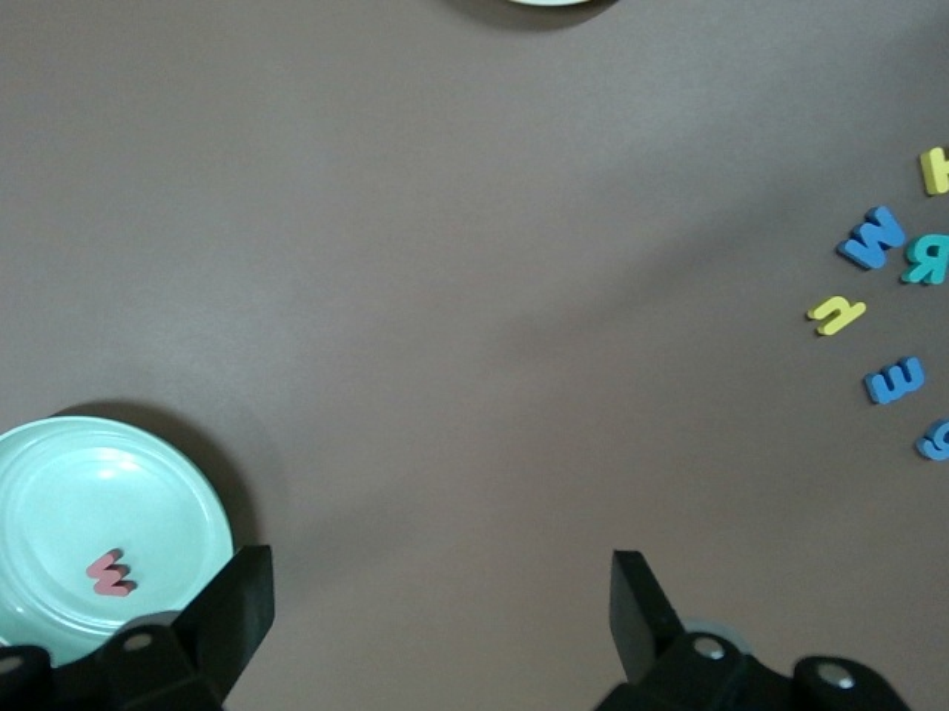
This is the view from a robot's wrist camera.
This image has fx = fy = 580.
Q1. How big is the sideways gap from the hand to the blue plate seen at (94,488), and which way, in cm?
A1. Left 27.1 centimetres

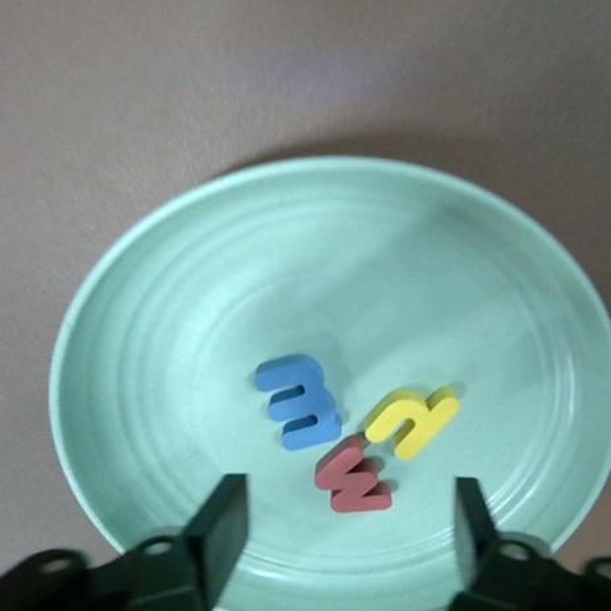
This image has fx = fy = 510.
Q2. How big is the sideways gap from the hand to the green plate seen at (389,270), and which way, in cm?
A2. Right 1.2 centimetres

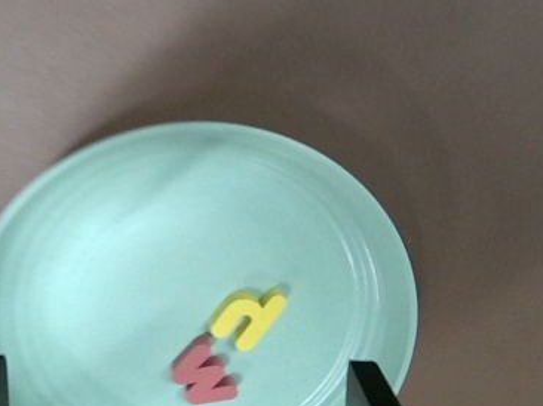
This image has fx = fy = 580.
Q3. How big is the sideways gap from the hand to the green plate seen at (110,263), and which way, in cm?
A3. Left 3.7 centimetres

